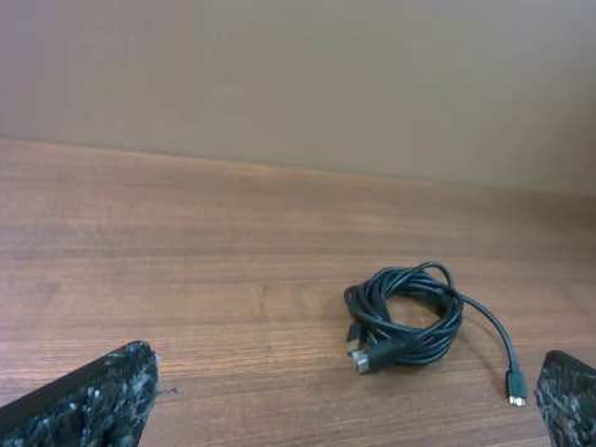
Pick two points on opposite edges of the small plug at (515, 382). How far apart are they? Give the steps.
Real size ≈ 2.8 cm
Opposite edges: (515, 370), (515, 405)
Size in pixels = 405 − 370 = 35 px
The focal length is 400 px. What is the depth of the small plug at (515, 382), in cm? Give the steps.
Distance = focal length × real size ÷ size in pixels = 400 × 2.8 ÷ 35 = 32.0 cm
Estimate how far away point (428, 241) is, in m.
0.536
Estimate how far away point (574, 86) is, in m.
0.701
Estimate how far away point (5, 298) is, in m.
0.302
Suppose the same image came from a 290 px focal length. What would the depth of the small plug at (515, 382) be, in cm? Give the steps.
Distance = focal length × real size ÷ size in pixels = 290 × 2.8 ÷ 35 = 23.2 cm
